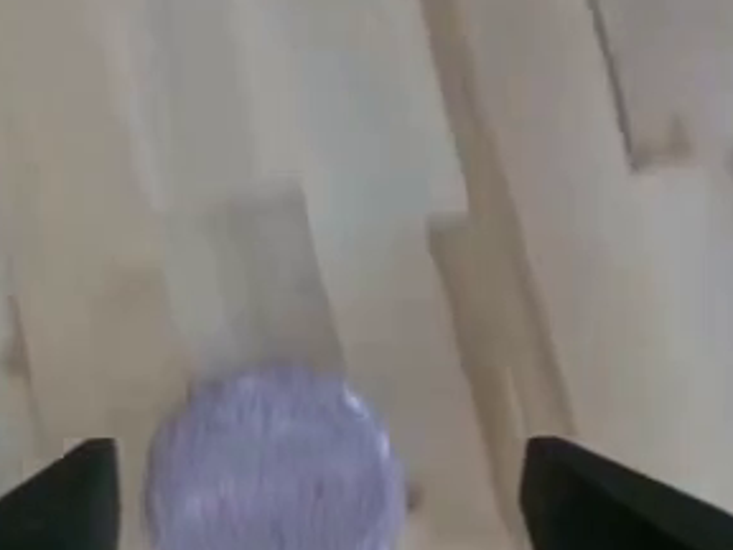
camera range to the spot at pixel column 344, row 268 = 23.8cm
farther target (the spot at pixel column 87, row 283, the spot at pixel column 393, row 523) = the spot at pixel column 87, row 283
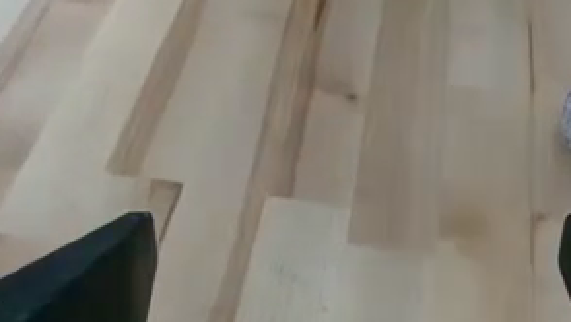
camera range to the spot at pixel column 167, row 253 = 30.5cm
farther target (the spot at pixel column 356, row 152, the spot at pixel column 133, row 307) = the spot at pixel column 356, row 152
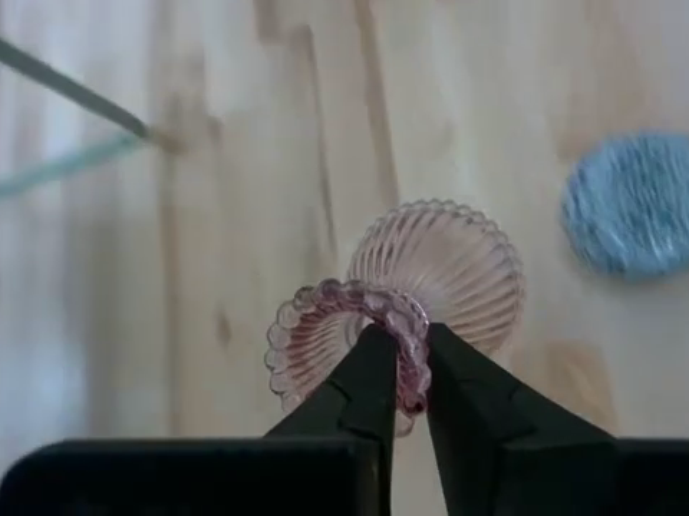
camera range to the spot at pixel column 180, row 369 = 30.7cm
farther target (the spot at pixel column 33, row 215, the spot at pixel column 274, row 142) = the spot at pixel column 33, row 215
